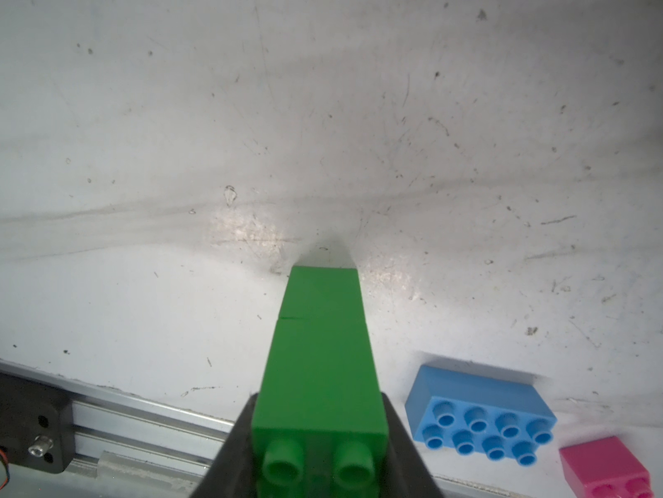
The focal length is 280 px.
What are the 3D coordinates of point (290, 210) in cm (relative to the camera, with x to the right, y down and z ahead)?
(-1.8, -1.6, 12.3)

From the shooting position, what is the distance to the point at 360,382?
7.6 cm

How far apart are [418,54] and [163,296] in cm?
15.3

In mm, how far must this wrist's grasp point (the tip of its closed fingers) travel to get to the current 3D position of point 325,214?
71

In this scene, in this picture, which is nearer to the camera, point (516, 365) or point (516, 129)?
point (516, 129)

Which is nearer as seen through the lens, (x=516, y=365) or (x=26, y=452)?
(x=516, y=365)

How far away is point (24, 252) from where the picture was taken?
5.21 inches

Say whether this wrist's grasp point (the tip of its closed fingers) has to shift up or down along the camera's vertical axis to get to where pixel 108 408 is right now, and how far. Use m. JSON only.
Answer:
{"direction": "down", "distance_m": 0.047}

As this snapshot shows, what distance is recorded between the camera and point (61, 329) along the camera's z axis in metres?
0.150

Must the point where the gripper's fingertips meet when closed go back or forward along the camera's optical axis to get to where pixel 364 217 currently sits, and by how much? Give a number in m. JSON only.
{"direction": "forward", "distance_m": 0.029}

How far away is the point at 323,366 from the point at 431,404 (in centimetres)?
8.7

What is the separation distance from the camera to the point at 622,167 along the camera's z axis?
0.116 m

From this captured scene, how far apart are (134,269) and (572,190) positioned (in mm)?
200

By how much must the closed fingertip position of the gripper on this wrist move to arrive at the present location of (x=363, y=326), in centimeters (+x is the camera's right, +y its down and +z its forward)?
(1.5, -2.6, 0.2)

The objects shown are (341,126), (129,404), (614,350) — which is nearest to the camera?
(341,126)

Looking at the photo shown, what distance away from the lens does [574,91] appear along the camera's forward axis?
0.106 meters

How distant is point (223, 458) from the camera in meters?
0.067

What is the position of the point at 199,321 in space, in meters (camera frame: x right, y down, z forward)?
(-0.071, 0.036, 0.146)

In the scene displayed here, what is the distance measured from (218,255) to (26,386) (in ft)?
0.505

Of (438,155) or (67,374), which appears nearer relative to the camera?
(438,155)

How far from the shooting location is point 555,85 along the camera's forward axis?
0.345 feet

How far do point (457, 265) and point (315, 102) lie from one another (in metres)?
0.091

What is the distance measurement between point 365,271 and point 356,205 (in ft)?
0.100

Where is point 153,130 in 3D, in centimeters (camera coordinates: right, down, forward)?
(-7.3, -4.5, 11.1)

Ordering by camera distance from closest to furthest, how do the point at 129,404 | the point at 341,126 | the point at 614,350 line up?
the point at 341,126, the point at 614,350, the point at 129,404

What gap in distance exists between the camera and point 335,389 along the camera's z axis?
2.88 inches

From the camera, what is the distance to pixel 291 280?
121 millimetres
